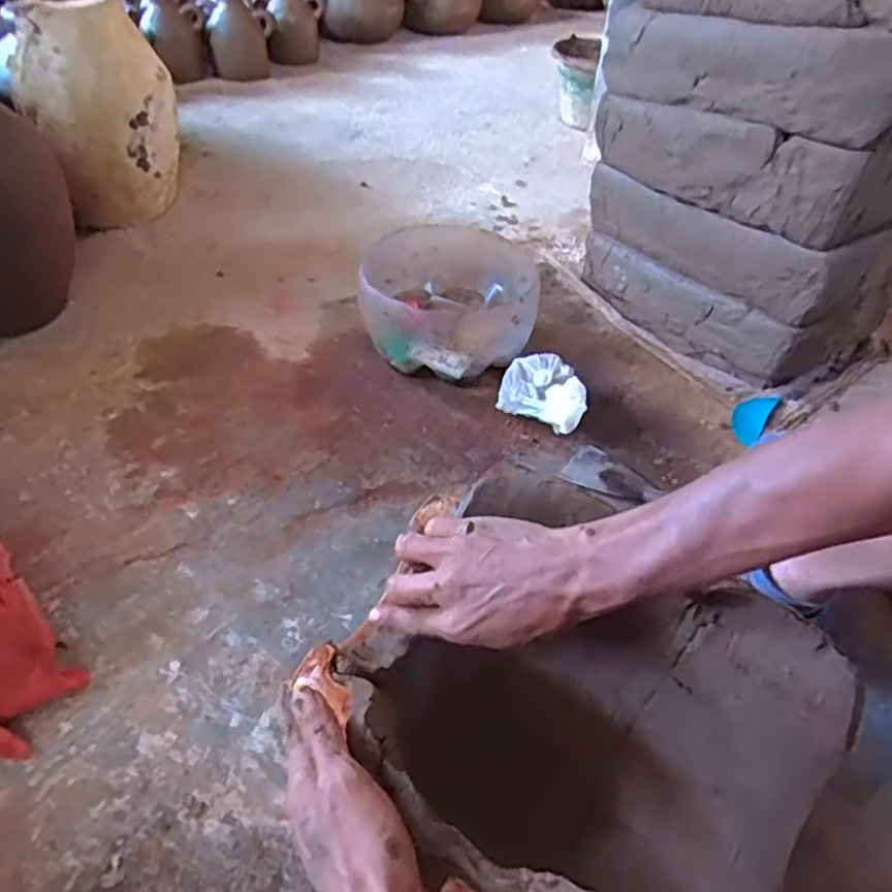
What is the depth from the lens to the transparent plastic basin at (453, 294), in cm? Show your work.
Edge pixels: (357, 302), (539, 302)
True size across the view ≈ 26.0 cm
Size in pixels = 539 - 357 = 182 px
Focal length ≈ 680 px
Depth = focal length * true size / size in pixels = 680 * 26.0 / 182 = 97.1 cm
